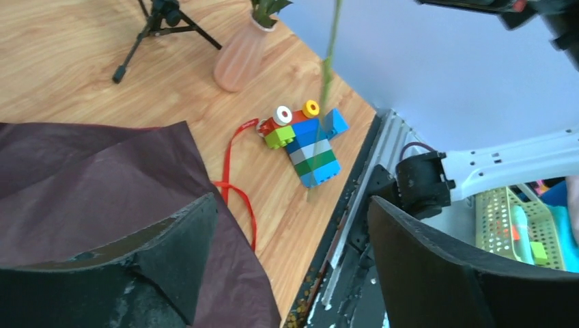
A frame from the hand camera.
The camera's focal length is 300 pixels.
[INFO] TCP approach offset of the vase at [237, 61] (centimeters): 30
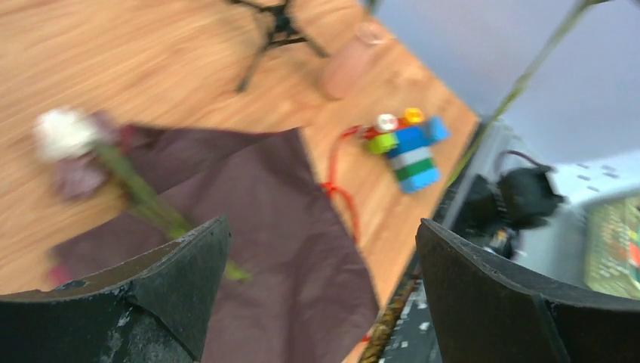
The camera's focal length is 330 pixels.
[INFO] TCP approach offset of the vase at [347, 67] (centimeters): 36
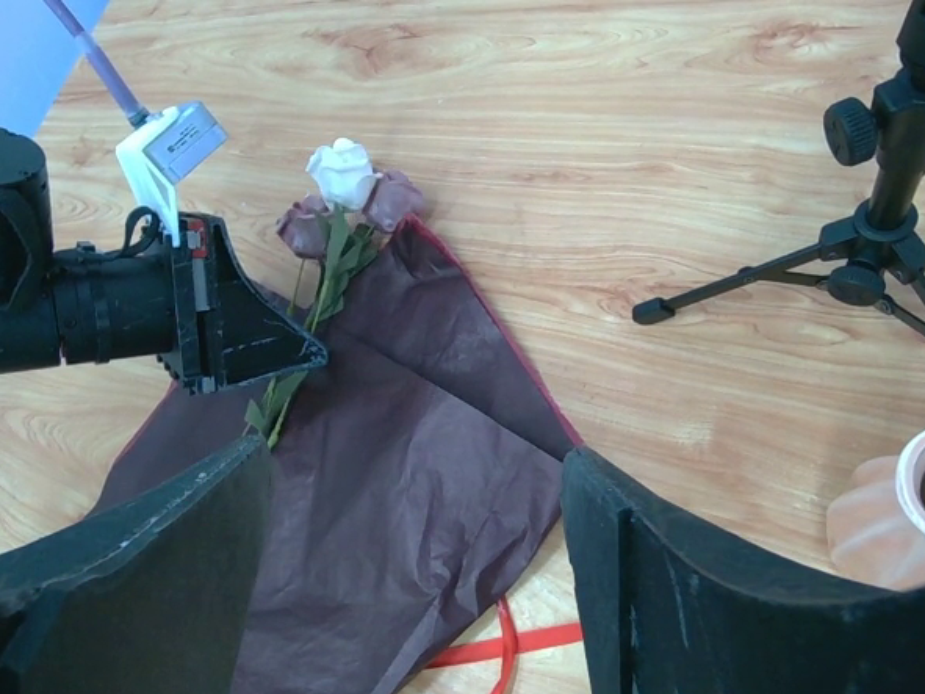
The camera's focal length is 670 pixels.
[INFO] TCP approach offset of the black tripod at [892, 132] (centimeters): 12
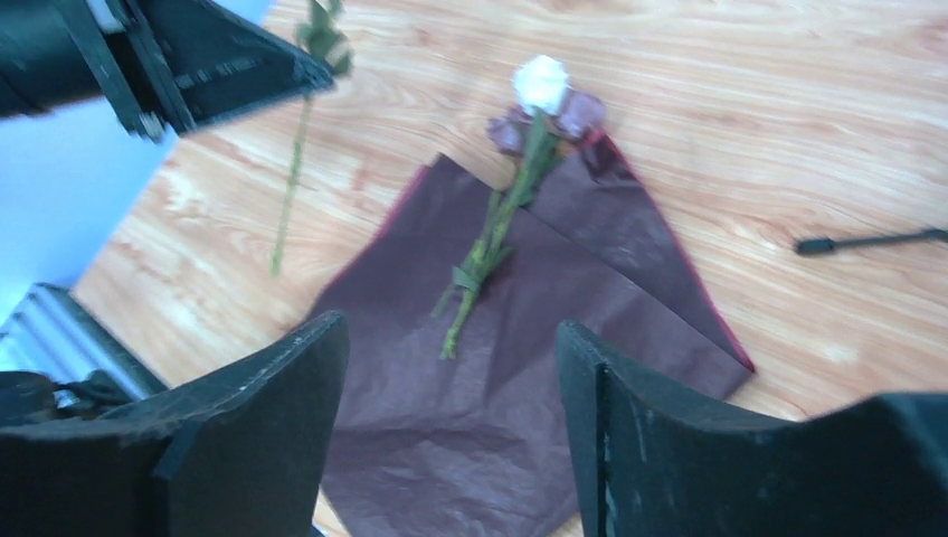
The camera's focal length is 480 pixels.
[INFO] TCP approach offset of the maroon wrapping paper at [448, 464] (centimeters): 3
